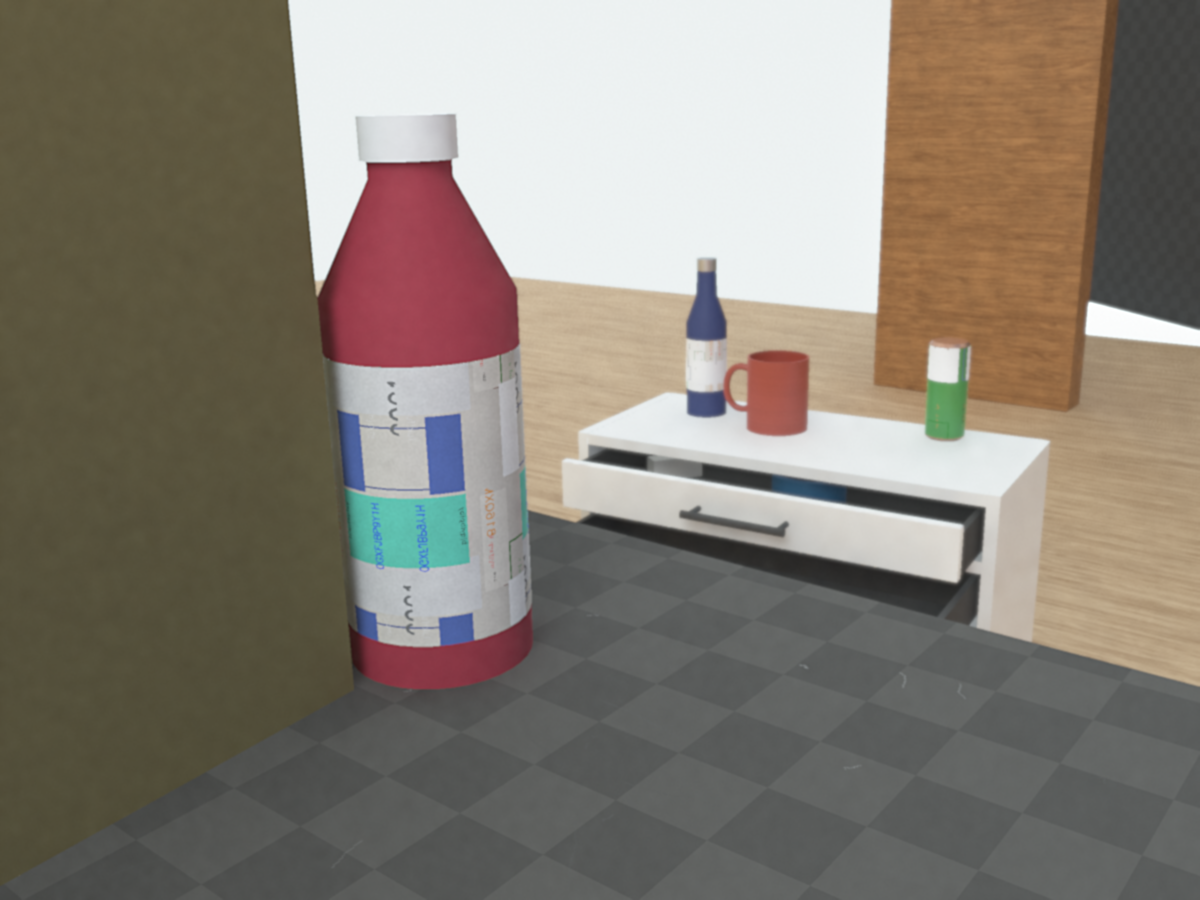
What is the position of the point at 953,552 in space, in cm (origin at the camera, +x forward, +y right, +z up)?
(132.6, 40.2, -11.7)

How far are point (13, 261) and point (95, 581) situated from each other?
0.080m

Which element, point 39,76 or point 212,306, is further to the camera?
point 212,306

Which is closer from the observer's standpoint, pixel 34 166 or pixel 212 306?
pixel 34 166

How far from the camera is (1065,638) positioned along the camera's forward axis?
198.4cm

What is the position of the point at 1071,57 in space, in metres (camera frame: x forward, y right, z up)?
(3.116, 1.261, 1.050)

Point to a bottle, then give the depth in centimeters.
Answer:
(426,420), 34.4 centimeters

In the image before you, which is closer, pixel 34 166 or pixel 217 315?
pixel 34 166

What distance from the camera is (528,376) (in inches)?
155.72

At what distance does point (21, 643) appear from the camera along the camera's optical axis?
0.276m

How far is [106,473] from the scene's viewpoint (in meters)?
0.287

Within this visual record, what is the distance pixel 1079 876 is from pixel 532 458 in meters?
2.794

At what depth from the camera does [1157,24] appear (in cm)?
448.6

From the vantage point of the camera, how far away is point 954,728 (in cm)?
33.9

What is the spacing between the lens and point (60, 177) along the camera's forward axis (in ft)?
0.875

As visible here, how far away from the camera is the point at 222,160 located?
301 millimetres

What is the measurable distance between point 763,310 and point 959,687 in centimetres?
477.4

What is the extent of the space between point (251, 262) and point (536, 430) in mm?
2996
